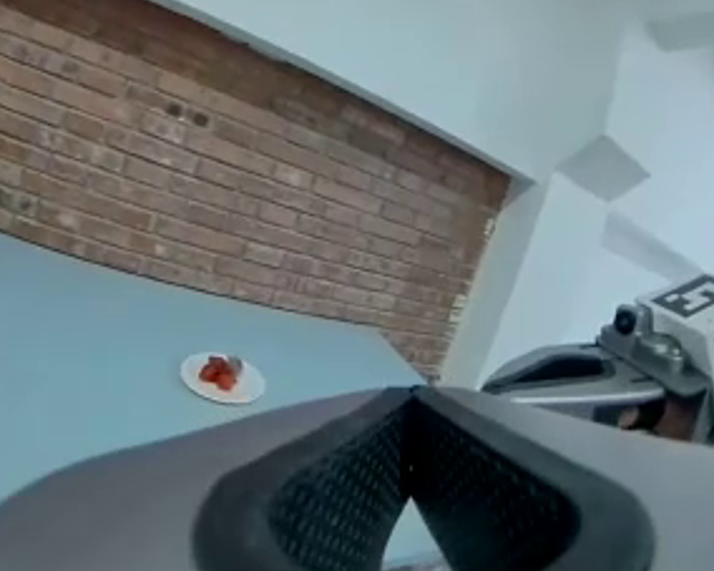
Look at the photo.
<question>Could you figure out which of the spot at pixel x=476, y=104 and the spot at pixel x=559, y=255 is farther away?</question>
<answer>The spot at pixel x=559, y=255</answer>
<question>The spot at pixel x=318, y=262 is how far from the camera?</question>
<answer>114 centimeters</answer>
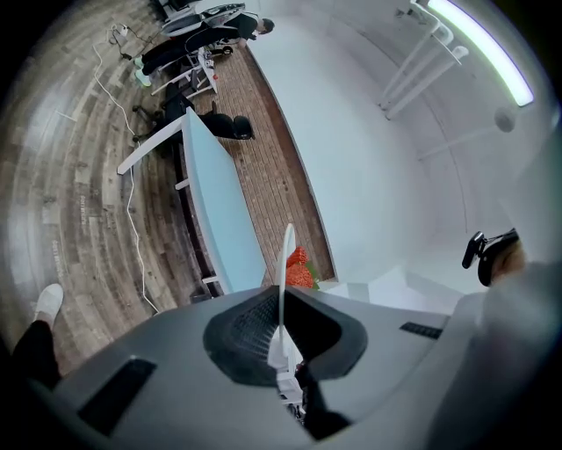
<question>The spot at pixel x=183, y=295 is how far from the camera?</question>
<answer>95 centimeters</answer>
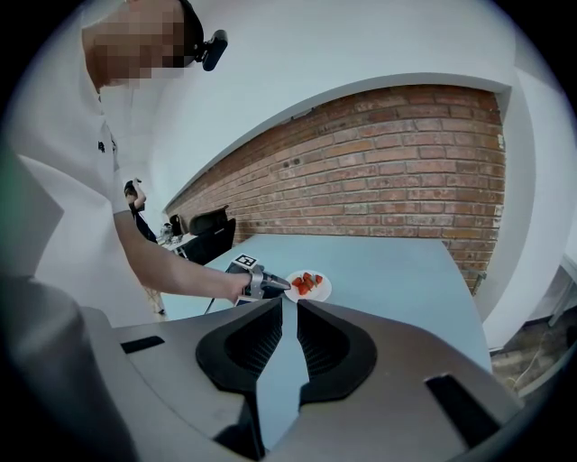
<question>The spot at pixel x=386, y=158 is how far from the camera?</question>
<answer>47 centimeters</answer>
